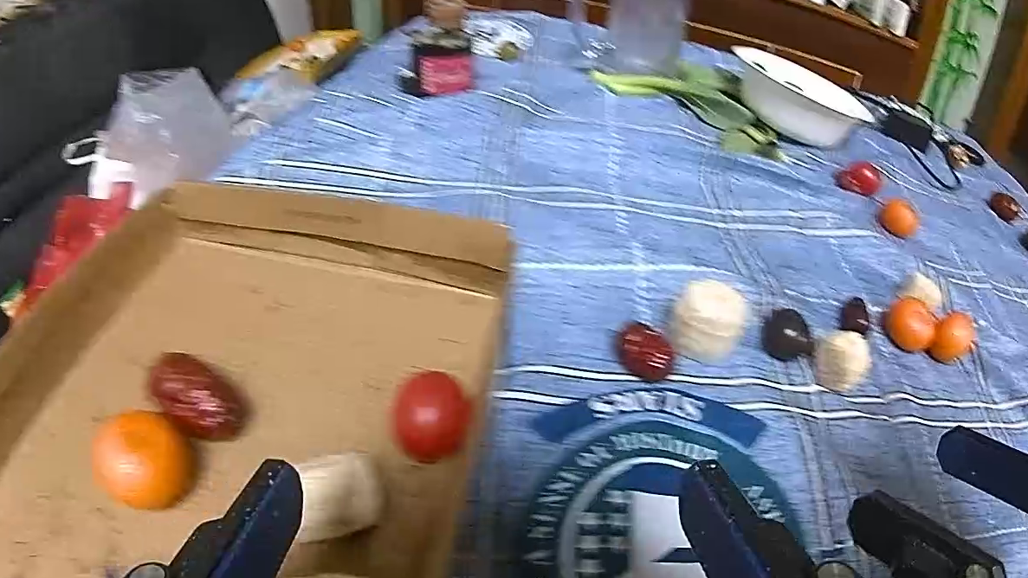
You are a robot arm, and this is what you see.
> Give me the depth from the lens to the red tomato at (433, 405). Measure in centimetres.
18.1cm
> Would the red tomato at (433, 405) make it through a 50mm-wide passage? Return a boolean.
true
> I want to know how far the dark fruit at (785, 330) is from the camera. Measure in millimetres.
232mm
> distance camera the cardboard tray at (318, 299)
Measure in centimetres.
25.0cm
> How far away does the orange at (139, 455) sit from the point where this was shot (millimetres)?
145mm
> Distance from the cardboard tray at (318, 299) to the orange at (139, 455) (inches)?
4.8in
